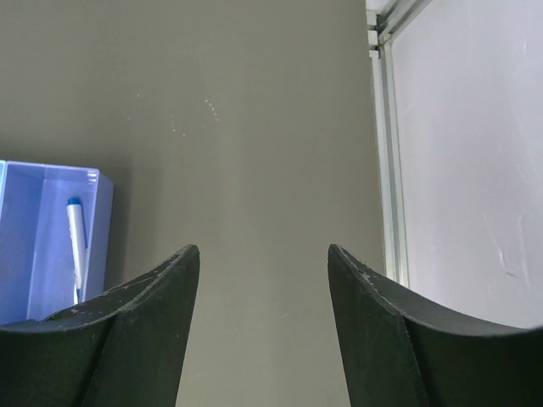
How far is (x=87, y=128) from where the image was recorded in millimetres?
365

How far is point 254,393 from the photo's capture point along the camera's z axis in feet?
1.215

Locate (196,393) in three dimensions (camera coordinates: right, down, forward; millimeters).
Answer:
(-82, 204, 359)

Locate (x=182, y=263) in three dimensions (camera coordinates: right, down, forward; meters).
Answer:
(-0.031, 0.020, 0.118)

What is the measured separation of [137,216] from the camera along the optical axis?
36.6 cm

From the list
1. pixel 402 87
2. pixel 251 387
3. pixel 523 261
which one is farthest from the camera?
pixel 402 87

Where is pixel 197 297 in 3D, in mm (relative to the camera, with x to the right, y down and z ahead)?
(-83, 101, 370)

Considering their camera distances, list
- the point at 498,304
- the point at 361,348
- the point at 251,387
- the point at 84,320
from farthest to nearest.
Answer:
the point at 251,387
the point at 498,304
the point at 361,348
the point at 84,320

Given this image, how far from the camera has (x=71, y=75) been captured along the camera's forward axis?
1.204 feet

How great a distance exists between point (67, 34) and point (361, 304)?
0.436 metres

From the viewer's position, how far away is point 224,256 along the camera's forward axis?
379 mm

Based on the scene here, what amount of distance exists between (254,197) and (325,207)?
0.088m

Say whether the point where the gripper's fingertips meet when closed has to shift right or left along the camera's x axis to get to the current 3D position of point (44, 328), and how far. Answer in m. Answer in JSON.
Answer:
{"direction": "left", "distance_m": 0.034}

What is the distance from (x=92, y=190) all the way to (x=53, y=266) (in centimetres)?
8.8

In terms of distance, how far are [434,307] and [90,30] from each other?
44.5 cm

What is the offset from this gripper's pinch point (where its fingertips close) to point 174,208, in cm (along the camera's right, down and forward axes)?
(-10.6, -1.8, 22.5)

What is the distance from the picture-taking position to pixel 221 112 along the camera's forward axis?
0.395 m

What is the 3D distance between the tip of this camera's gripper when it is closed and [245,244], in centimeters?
23.9

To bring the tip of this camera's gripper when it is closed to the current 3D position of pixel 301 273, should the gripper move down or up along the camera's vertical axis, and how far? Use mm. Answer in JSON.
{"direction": "down", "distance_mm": 59}

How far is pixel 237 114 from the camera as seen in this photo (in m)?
0.398

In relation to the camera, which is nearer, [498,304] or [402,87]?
[498,304]

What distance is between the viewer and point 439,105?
0.400 meters

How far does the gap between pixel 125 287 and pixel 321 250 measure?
325 mm

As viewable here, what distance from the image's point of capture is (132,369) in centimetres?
7.5

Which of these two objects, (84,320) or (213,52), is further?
(213,52)

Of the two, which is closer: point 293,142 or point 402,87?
point 293,142

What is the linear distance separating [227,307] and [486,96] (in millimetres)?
351
